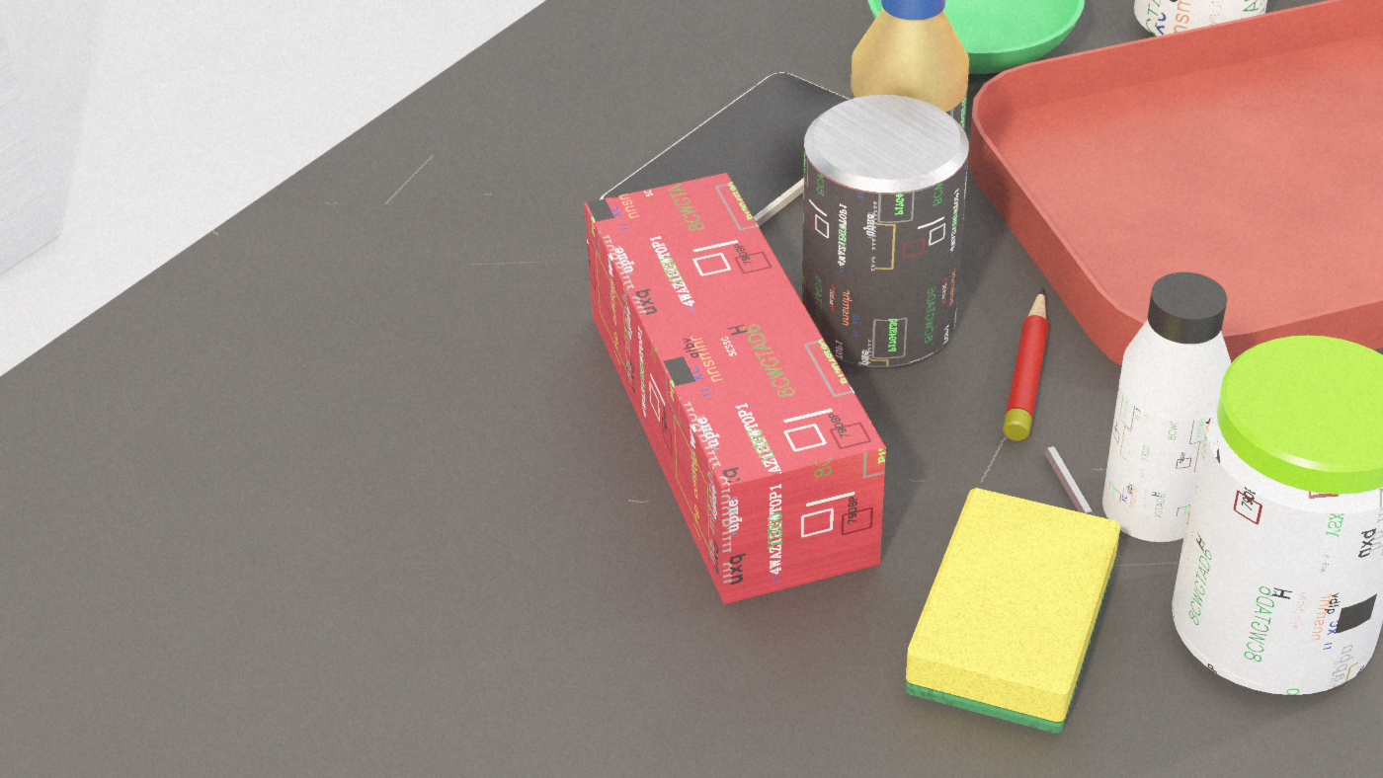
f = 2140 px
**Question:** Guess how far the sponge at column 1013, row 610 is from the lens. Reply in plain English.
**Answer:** The depth of the sponge at column 1013, row 610 is 85.9 cm.

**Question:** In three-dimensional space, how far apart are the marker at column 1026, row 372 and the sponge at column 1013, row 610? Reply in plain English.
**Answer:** The distance from the marker at column 1026, row 372 to the sponge at column 1013, row 610 is 16.3 cm.

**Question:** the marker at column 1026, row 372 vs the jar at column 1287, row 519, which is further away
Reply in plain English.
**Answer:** Of the marker at column 1026, row 372 and the jar at column 1287, row 519, the one with the larger depth is the marker.

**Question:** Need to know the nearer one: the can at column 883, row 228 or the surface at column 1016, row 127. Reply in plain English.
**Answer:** Of the can at column 883, row 228 and the surface at column 1016, row 127, the camera is closer to the can at column 883, row 228.

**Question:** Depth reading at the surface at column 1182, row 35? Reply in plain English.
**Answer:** The camera sees the surface at column 1182, row 35 at a depth of 116.4 cm.

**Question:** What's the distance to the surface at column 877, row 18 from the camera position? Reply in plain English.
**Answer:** In this image, the depth of the surface at column 877, row 18 is roughly 101.0 cm.

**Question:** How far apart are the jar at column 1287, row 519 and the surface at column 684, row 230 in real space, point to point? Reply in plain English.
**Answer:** The distance separating the jar at column 1287, row 519 and the surface at column 684, row 230 is roughly 31.6 cm.

